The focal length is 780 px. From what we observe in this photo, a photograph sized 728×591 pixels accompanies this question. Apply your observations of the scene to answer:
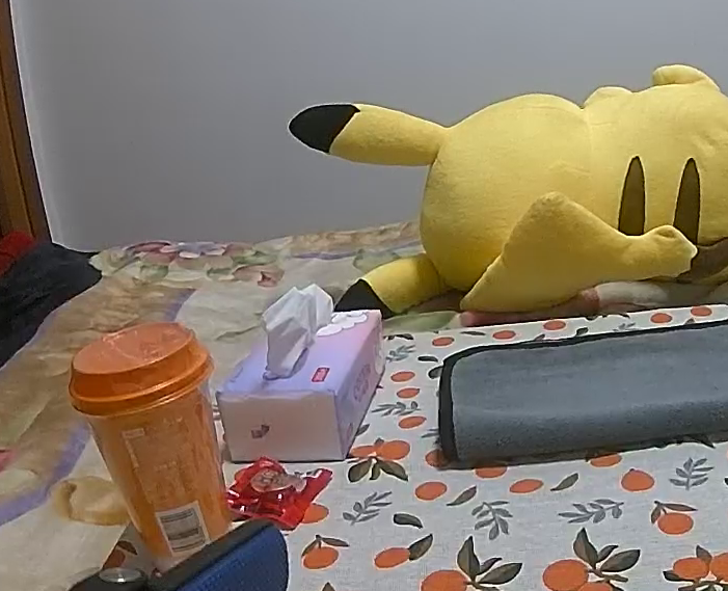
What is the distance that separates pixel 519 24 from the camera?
5.716ft

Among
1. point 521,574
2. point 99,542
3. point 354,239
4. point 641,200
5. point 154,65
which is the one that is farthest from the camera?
point 154,65

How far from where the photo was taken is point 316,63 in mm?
1842

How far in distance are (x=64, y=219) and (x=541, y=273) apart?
1.696 metres

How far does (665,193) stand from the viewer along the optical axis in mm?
753

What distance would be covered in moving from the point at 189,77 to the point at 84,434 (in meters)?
1.428

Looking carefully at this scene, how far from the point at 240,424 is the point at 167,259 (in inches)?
24.11

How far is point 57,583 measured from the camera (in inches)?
18.48

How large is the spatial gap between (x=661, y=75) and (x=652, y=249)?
258 mm

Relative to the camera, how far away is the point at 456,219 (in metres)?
0.795

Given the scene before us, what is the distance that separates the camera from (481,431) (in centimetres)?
49.9

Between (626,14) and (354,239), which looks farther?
(626,14)

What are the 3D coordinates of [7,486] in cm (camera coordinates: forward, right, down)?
(57.1, -29.8, 14.6)

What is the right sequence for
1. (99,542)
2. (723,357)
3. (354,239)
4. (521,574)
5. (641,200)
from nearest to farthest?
(521,574) < (99,542) < (723,357) < (641,200) < (354,239)

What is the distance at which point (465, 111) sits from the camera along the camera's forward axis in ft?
5.997

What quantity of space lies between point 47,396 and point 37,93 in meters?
1.534

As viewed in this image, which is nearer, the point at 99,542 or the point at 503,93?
the point at 99,542

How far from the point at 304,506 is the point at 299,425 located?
2.62 inches

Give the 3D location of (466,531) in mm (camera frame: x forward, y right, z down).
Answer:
(431, 57, 136)

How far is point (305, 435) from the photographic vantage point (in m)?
0.535

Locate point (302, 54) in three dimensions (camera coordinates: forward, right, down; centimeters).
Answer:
(183.8, -16.8, -58.7)

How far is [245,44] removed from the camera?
6.062 ft
